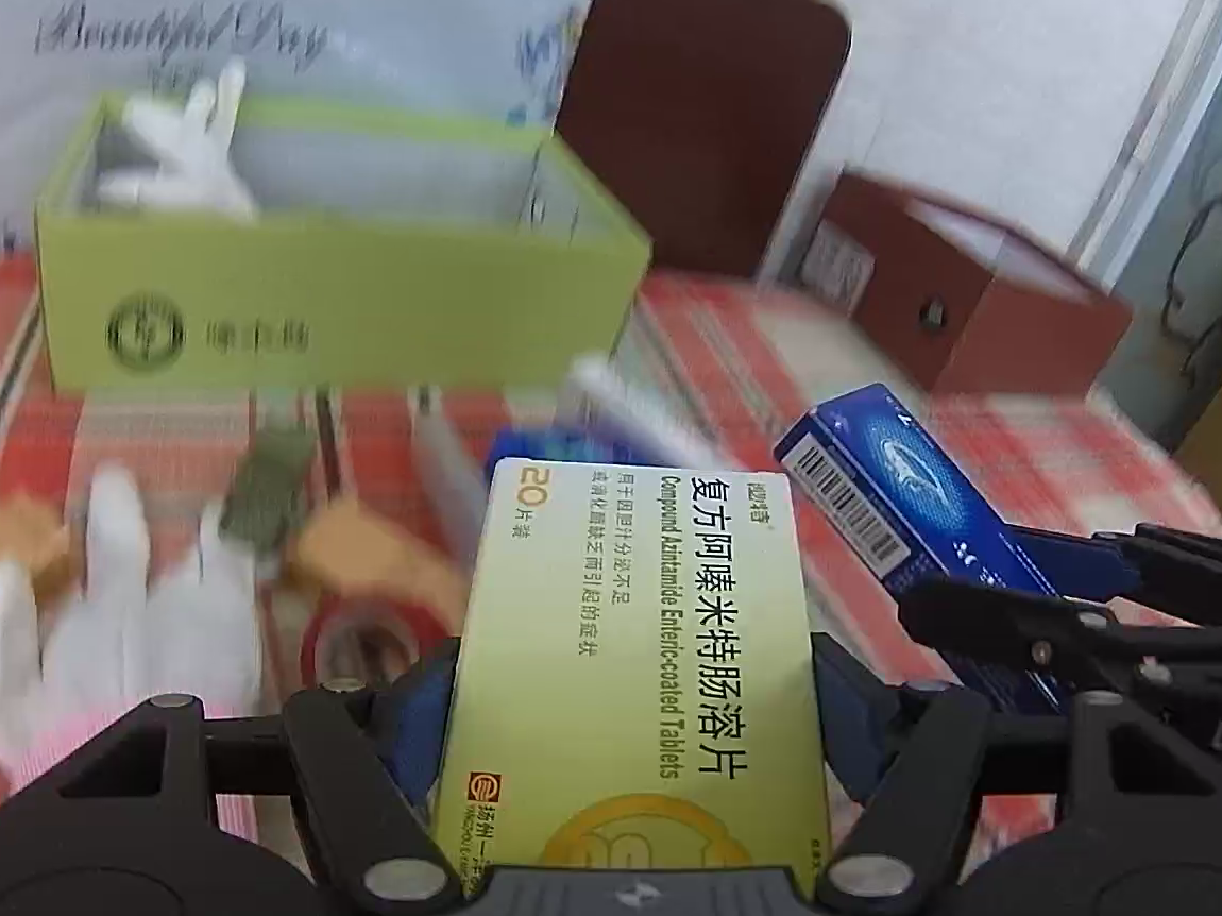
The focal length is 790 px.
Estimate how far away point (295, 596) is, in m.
0.258
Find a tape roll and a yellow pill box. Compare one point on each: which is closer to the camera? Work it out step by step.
Tape roll: at (359, 642), depth ~ 23.0 cm
Yellow pill box: at (635, 674), depth ~ 13.1 cm
Depths: 13.1 < 23.0
Closer: yellow pill box
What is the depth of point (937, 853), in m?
0.060
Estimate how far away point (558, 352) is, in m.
0.389
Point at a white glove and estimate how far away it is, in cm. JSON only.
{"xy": [181, 162], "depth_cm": 33.7}
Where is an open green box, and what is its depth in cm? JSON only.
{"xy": [327, 311], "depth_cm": 31.8}
